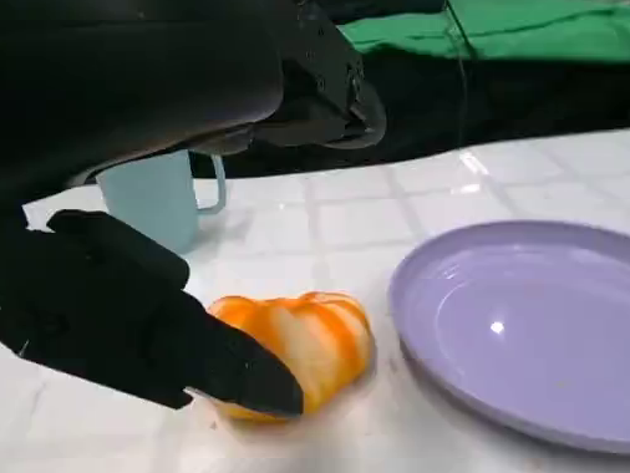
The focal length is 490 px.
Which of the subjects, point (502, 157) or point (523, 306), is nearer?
point (523, 306)

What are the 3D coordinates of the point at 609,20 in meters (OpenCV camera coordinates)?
(0.381, -0.281, 0.650)

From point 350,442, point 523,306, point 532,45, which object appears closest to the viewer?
point 350,442

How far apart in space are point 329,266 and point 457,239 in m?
0.097

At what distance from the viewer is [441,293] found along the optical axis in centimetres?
33.1

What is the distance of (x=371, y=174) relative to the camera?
0.530 meters

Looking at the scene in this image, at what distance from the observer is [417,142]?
68.0 centimetres

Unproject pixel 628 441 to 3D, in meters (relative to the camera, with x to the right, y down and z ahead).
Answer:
(0.130, 0.086, 0.208)

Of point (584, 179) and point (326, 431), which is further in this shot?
point (584, 179)

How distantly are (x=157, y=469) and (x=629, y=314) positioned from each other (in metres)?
0.286

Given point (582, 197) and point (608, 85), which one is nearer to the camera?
point (582, 197)

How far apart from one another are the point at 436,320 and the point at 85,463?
0.214 m

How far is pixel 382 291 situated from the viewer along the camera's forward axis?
13.75 inches

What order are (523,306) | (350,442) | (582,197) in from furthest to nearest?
(582,197) → (523,306) → (350,442)

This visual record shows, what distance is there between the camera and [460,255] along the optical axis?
1.161 ft

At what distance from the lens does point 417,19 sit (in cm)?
73.5

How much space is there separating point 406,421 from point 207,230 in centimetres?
26.3

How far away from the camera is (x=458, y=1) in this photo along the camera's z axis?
0.866m

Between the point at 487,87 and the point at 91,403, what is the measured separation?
0.612m

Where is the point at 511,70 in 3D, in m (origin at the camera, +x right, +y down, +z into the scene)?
(0.259, -0.221, 0.661)

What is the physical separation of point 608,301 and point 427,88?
1.383ft

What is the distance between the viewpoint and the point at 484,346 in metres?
0.292

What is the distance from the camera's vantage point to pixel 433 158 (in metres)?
0.554
